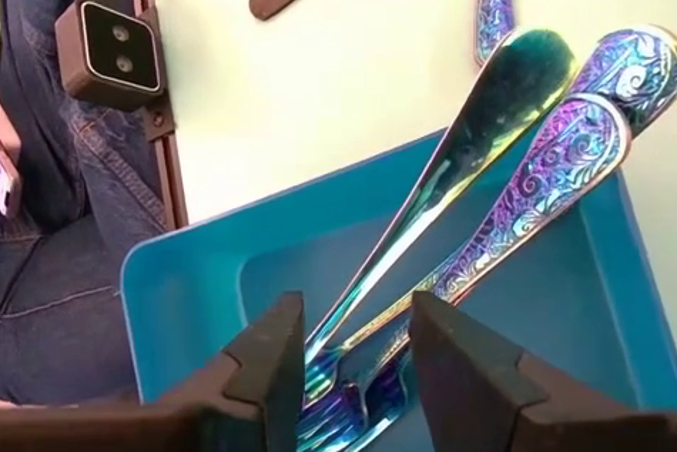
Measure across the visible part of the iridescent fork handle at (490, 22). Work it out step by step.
True size ~ 1.4 cm
Edges: (476, 22), (515, 22)
Size in pixels = 515 - 476 = 39 px
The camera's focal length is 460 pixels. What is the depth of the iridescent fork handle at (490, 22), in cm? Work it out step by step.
Depth = focal length * true size / size in pixels = 460 * 1.4 / 39 = 16.5 cm
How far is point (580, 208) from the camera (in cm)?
17.0
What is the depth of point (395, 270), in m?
0.202
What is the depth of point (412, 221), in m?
0.135
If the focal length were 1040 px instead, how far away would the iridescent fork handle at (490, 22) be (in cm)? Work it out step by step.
Depth = focal length * true size / size in pixels = 1040 * 1.4 / 39 = 37.3 cm
